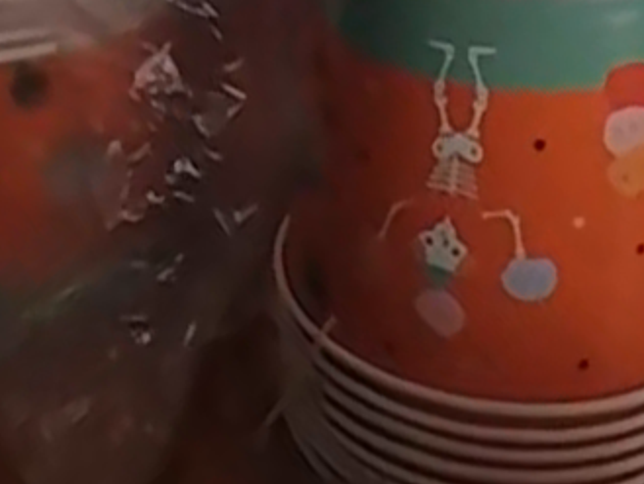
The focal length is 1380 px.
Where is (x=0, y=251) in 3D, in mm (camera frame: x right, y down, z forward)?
(-128, 4, 547)

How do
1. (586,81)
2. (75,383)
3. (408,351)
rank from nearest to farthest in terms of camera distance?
1. (586,81)
2. (408,351)
3. (75,383)

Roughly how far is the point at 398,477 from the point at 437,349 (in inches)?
2.22

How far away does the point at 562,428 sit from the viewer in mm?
443

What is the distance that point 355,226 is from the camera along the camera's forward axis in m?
0.440

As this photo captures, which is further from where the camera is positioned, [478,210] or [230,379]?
[230,379]

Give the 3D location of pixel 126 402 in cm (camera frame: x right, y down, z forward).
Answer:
(-7.0, 5.7, 49.1)

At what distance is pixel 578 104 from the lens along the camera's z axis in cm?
38.8

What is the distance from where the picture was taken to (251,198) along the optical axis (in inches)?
19.36

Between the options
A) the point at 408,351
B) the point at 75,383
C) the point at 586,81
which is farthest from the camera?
the point at 75,383

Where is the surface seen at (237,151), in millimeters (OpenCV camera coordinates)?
(-29, -31, 471)

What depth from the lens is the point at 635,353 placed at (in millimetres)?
435

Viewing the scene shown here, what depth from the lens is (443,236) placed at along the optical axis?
41.4 centimetres

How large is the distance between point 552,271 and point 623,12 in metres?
0.079

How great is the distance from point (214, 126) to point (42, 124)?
89 mm

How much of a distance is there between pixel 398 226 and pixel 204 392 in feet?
0.414

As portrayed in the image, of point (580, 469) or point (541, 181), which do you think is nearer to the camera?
point (541, 181)

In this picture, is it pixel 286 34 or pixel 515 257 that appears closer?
pixel 515 257

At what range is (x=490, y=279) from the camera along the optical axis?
1.369 feet

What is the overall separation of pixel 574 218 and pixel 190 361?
6.48 inches

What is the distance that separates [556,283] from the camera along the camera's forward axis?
0.417 meters

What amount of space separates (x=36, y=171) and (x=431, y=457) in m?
0.187

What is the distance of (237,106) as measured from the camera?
0.457 meters
